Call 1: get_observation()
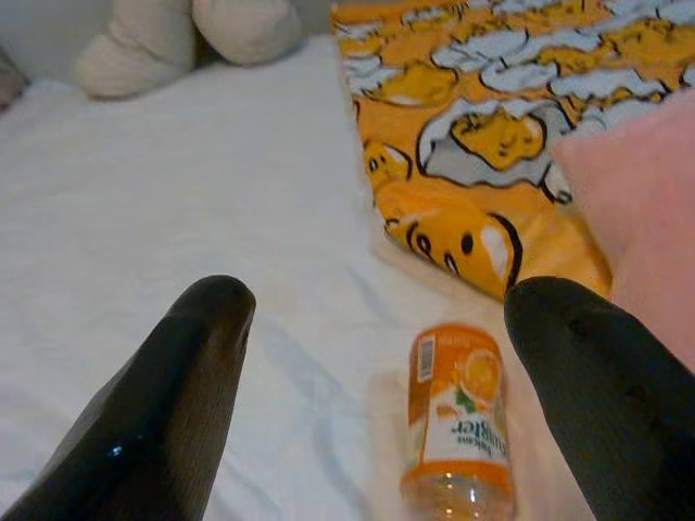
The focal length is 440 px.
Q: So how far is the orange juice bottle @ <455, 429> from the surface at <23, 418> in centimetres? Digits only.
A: 30.8
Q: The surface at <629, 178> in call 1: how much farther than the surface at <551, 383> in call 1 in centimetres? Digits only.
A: 15.1
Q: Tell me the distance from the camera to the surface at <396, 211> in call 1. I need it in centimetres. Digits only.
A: 39.7
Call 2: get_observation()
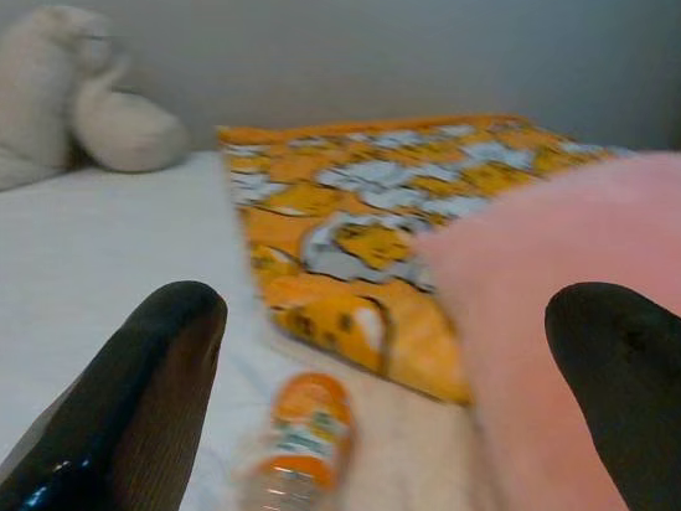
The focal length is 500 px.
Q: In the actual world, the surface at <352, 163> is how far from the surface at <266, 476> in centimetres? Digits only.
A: 73.8
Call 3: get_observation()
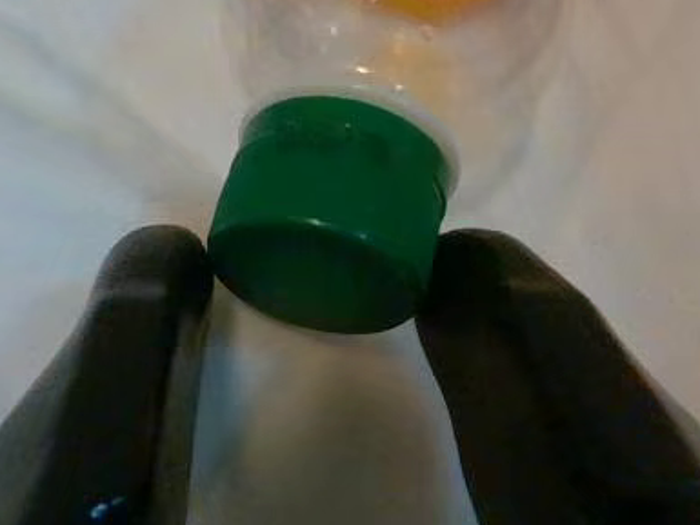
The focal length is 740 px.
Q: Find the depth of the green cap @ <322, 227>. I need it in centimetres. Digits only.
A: 8.8
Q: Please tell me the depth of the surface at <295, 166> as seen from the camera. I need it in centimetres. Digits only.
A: 9.2
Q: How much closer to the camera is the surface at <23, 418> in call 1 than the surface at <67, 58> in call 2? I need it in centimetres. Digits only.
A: 60.0
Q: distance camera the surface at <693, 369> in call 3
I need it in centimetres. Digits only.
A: 12.3
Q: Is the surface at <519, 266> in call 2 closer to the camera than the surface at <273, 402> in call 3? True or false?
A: false
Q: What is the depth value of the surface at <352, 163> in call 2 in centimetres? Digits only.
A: 95.0
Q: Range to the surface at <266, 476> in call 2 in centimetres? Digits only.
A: 27.8
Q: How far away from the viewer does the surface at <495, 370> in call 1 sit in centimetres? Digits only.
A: 24.5
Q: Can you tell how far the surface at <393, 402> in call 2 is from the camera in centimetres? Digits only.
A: 37.8
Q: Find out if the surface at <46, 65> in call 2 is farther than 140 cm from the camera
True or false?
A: false
